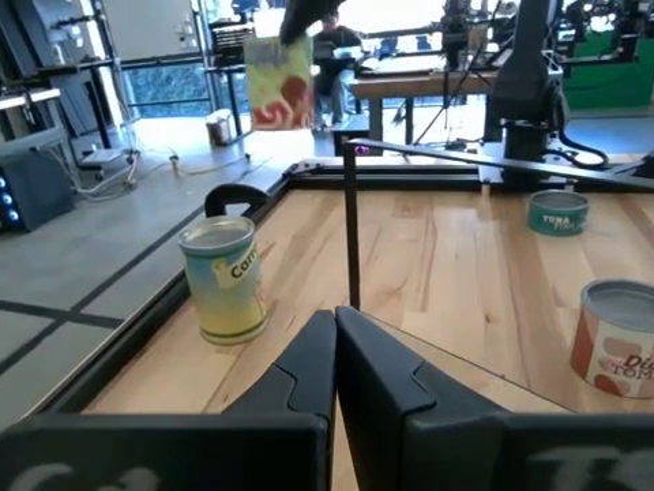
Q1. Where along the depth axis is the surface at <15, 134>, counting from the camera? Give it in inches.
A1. About 138.1in.

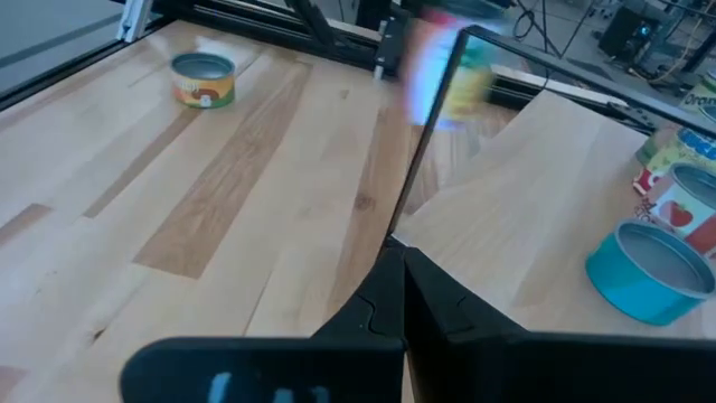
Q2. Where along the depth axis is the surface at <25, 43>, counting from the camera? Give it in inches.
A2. About 15.9in.

